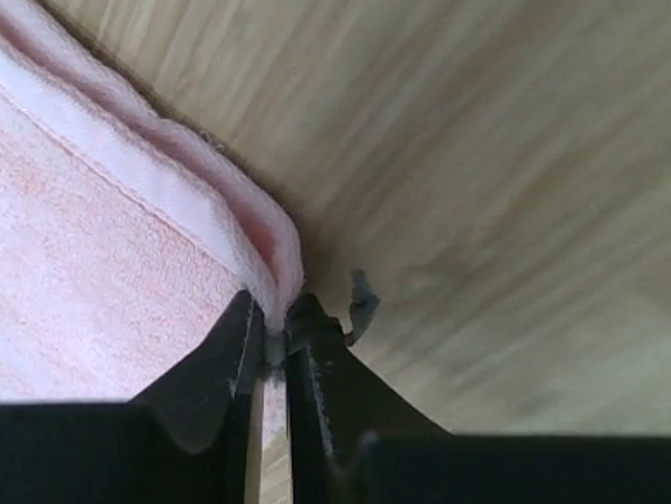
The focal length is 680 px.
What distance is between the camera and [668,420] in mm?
126

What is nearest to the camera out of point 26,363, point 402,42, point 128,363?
point 402,42

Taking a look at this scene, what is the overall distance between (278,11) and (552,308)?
7.3 centimetres

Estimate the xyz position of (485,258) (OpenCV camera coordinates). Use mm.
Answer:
(27, 1, 126)

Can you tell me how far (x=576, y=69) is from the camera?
4.00 inches

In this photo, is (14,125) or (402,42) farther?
(14,125)

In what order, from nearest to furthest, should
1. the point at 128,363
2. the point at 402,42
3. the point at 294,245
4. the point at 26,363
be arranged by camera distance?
the point at 402,42 → the point at 294,245 → the point at 128,363 → the point at 26,363

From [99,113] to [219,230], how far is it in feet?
0.127

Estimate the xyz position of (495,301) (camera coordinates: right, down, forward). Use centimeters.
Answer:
(3.0, 0.9, 13.0)

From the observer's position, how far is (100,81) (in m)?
0.146

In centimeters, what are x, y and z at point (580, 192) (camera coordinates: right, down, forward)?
(3.9, -1.0, 11.1)

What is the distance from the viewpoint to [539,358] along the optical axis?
132mm

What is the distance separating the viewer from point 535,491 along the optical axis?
0.033 m

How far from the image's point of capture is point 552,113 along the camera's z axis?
10.6 centimetres

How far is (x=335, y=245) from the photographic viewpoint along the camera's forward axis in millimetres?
143

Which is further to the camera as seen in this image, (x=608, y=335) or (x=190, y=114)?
(x=190, y=114)

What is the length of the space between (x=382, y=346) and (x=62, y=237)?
0.089 meters

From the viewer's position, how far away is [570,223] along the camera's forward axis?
0.115 m

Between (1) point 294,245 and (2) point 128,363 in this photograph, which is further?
(2) point 128,363

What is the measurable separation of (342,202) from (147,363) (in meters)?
0.082

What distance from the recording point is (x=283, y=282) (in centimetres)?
14.4

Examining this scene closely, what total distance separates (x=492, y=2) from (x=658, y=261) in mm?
49
